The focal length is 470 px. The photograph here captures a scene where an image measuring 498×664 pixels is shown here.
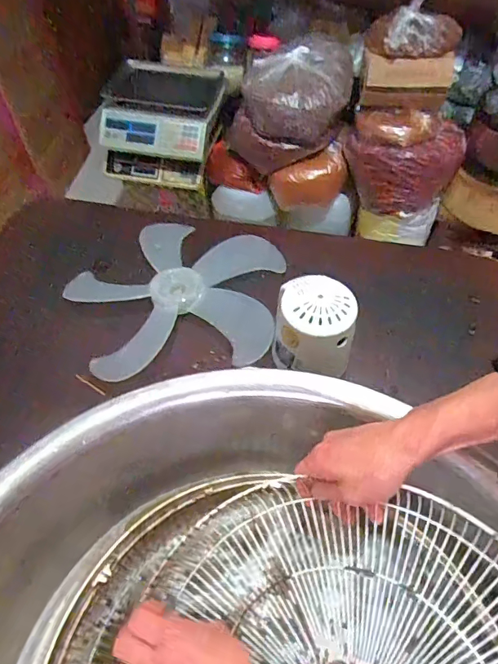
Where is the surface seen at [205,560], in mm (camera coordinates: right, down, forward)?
(-49, 254, 519)

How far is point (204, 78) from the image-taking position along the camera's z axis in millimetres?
1422

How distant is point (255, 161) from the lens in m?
1.333

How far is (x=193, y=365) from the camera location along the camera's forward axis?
2.347 ft

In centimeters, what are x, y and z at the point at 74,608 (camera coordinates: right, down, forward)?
(-18.1, 28.6, 48.4)

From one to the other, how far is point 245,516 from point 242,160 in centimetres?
107.8

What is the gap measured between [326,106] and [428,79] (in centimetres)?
27.6

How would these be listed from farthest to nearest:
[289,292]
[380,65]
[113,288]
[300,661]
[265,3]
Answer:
[265,3], [380,65], [113,288], [289,292], [300,661]

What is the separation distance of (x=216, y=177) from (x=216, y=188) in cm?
3.4

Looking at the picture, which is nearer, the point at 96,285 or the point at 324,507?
the point at 324,507

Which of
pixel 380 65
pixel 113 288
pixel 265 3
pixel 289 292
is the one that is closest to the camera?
pixel 289 292

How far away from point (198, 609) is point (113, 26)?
148.5 centimetres

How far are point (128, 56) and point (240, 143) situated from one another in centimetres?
43.7

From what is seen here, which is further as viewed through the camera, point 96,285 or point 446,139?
point 446,139

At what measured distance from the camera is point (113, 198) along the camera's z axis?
1.575 metres

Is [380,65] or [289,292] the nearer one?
[289,292]

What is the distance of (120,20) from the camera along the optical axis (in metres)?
1.347

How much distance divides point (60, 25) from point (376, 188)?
993 millimetres

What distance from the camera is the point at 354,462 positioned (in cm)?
42.3

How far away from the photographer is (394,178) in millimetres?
1238

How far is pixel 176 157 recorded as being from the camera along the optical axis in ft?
4.479

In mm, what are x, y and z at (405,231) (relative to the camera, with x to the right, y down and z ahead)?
(456, -294, 1364)

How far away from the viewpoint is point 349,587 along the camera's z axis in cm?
46.7
